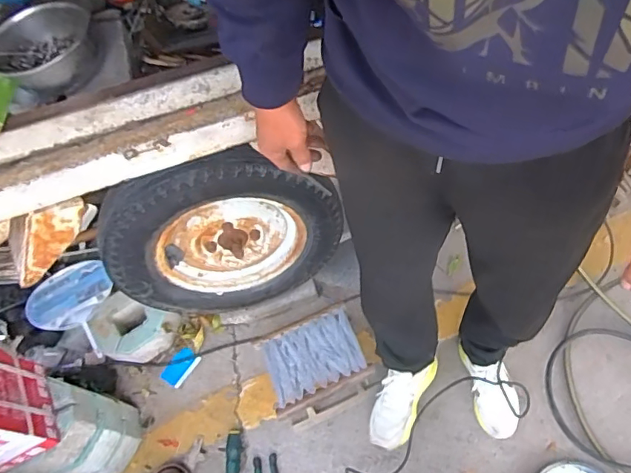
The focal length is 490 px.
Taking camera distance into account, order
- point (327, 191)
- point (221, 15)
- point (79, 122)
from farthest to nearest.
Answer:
point (327, 191), point (79, 122), point (221, 15)

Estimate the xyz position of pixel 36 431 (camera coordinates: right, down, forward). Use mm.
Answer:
(-524, 382, 1059)

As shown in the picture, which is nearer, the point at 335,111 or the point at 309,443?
the point at 335,111

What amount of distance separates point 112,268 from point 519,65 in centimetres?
101.2

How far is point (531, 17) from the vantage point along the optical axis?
0.730 feet

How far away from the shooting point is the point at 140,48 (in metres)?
1.042

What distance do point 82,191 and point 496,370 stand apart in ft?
2.998

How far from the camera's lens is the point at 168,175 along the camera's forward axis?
979 mm

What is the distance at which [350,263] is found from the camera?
139.2 cm

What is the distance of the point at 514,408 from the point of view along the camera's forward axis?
3.524ft

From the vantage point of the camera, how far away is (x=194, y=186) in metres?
0.996

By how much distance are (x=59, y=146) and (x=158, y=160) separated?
152 millimetres

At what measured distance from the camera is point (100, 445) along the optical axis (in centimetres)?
119.1

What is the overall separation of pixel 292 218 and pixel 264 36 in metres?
0.700

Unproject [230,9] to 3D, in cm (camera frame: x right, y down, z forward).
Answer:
(-7.3, -21.2, 49.2)

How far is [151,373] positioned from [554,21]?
1357 mm

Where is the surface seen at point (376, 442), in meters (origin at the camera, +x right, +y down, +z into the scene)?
(0.145, 0.469, 1.080)

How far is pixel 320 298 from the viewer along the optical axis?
4.547ft

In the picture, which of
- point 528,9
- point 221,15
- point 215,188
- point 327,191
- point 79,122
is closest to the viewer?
point 528,9

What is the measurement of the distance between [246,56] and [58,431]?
92.1 centimetres

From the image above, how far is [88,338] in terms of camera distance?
1391 mm

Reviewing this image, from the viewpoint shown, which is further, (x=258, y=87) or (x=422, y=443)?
(x=422, y=443)

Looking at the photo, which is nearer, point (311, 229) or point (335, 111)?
point (335, 111)
